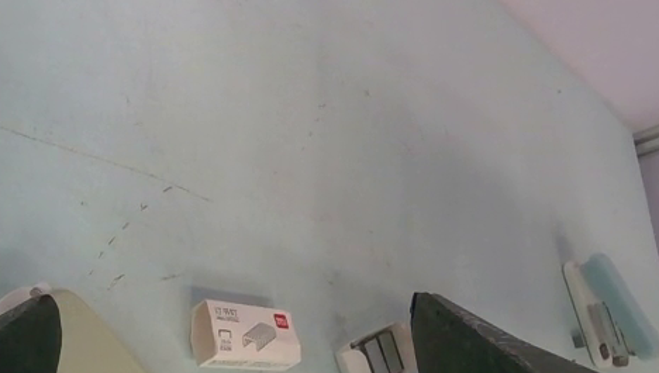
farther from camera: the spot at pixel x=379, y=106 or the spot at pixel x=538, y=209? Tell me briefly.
I think the spot at pixel x=538, y=209.
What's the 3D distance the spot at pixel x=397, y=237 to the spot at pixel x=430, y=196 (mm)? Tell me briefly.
I'd say 64 millimetres.
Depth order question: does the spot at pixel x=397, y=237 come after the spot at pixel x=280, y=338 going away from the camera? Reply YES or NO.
YES.
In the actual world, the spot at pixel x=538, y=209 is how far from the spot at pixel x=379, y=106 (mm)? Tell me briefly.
240 millimetres or so.
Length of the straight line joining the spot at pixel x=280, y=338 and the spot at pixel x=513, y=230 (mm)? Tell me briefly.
Close to 337 millimetres.
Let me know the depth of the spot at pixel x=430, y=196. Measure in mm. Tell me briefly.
The spot at pixel x=430, y=196 sits about 497 millimetres away.
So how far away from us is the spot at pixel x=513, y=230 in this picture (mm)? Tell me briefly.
Looks like 582 millimetres.
